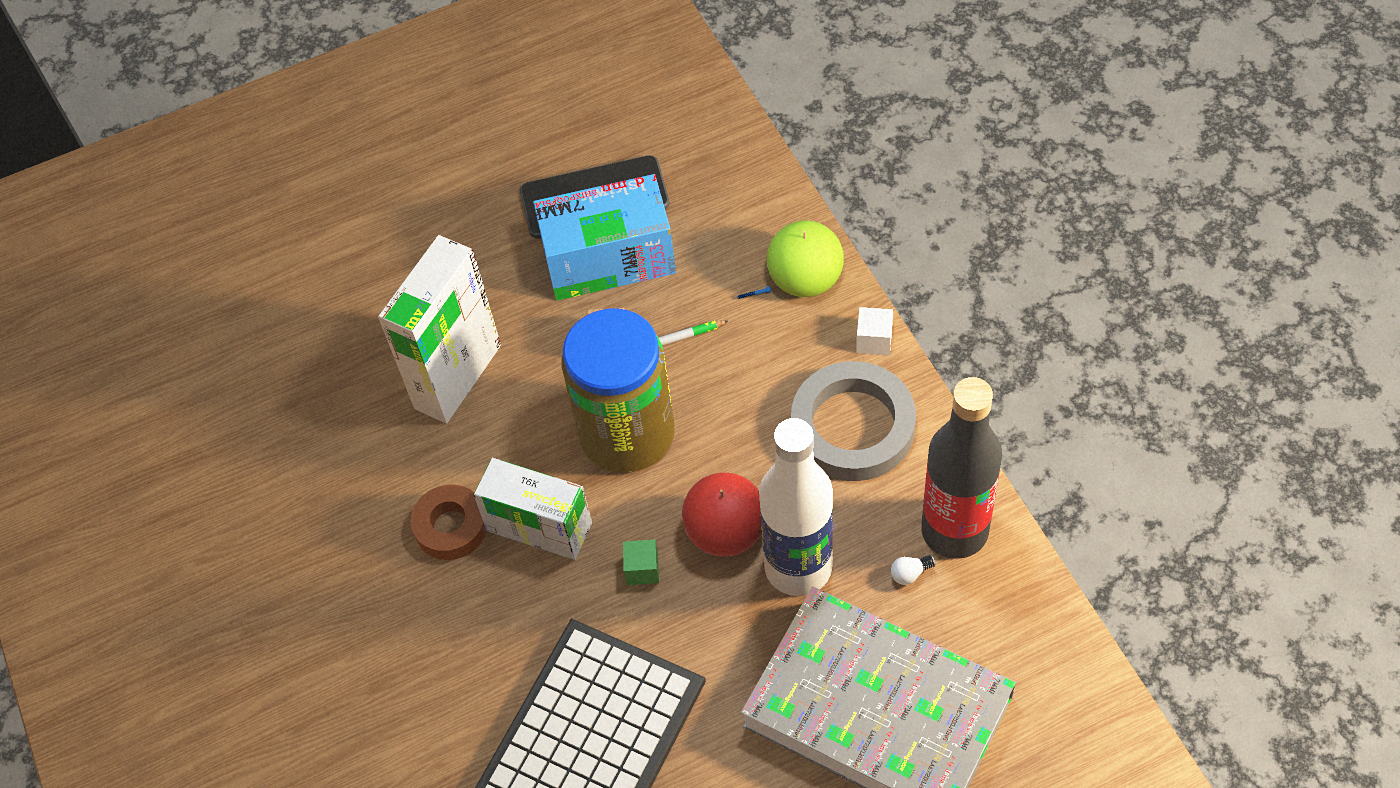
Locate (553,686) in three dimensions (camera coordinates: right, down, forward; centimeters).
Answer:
(-12.4, 24.8, 149.3)

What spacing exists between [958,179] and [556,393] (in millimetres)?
1253

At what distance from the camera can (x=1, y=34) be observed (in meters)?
2.485

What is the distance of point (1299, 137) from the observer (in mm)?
2746

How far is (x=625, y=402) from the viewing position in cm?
150.5

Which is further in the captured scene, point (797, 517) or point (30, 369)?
point (30, 369)

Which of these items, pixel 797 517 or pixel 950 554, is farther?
pixel 950 554

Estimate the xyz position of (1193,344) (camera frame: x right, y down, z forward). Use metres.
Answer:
(0.718, -0.072, 2.563)

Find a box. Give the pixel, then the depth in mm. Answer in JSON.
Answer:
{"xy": [605, 237], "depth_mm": 1663}

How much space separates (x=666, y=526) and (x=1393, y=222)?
1.560 metres

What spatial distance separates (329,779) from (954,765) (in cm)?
52.1

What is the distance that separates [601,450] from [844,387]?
0.236 metres

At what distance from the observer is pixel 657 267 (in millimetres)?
1711

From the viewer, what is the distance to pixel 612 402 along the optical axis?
59.19 inches

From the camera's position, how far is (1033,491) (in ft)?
8.058

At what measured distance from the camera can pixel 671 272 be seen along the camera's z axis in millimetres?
1723

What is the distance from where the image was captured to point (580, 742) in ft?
4.810

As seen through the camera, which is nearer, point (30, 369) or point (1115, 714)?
point (1115, 714)
